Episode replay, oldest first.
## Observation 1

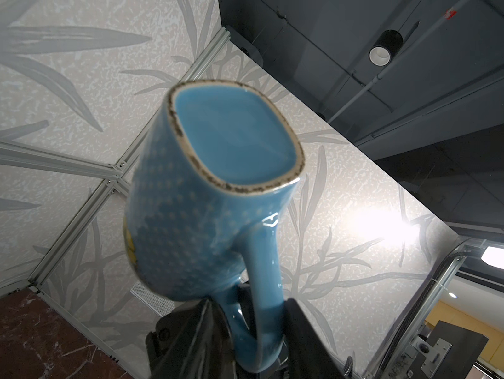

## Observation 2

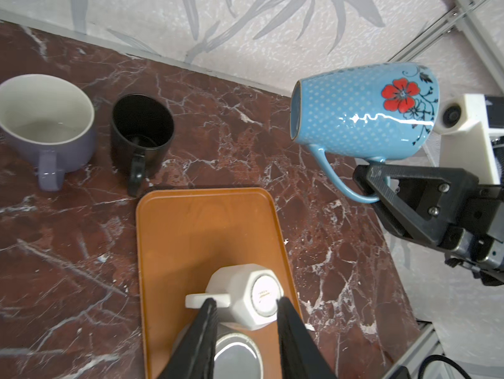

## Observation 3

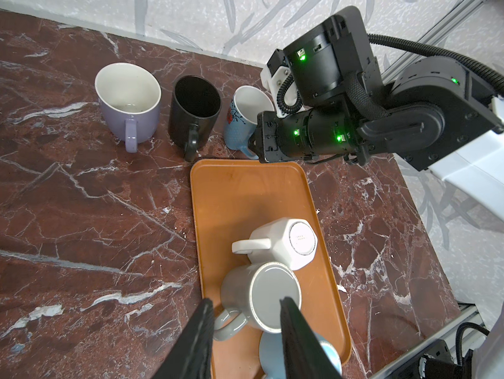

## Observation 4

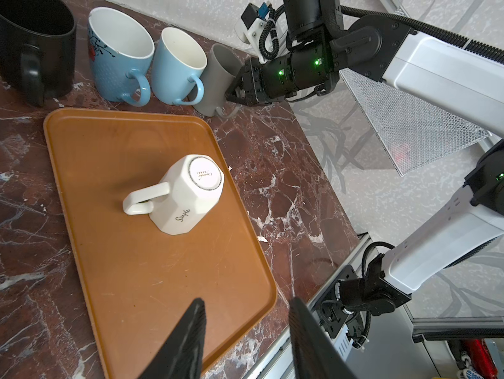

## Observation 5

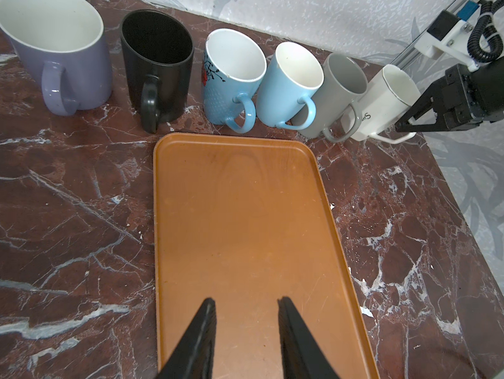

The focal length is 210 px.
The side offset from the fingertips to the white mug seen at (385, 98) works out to 0.229 m right.
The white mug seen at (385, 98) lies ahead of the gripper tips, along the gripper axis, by 0.306 m.
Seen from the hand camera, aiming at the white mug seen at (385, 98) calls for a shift up.
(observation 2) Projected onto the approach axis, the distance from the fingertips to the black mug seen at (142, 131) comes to 0.289 m.
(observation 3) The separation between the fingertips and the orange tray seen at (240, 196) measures 0.332 m.
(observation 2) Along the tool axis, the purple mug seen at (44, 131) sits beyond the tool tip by 0.246 m.
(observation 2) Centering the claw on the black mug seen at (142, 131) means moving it 0.167 m left and 0.011 m up.
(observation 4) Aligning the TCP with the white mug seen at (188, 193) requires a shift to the left.
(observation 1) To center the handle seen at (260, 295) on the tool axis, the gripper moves 0.006 m right and 0.020 m up.
